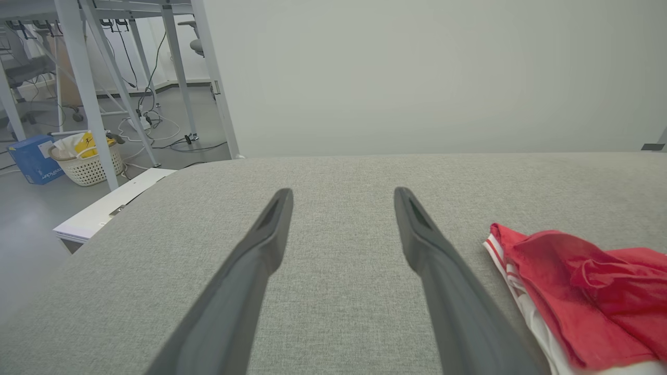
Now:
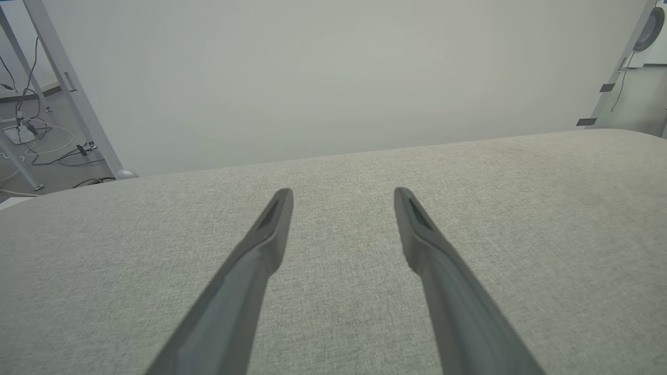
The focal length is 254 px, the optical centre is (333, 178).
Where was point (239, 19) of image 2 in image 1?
[343, 48]
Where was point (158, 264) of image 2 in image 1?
[307, 201]
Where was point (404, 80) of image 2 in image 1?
[470, 98]
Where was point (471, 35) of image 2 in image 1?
[535, 62]
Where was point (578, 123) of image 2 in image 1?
[643, 147]
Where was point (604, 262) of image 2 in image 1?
[607, 234]
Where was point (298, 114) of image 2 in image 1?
[376, 121]
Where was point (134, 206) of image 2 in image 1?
[279, 171]
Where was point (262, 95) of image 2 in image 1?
[350, 104]
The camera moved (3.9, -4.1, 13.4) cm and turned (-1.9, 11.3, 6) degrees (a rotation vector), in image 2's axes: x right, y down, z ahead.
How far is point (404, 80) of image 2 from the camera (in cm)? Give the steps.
In image 1: (470, 98)
Lens distortion: small
With the camera's turn undone = (470, 98) rotated by (1.9, -11.3, -6) degrees = (403, 85)
Parallax in y = 85 - 80 = 5 px, too small to triangulate
Depth by eye ≈ 52.9 cm
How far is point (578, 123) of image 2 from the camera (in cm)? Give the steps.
In image 1: (643, 147)
Lens distortion: too large to triangulate
Depth by eye ≈ 66.9 cm
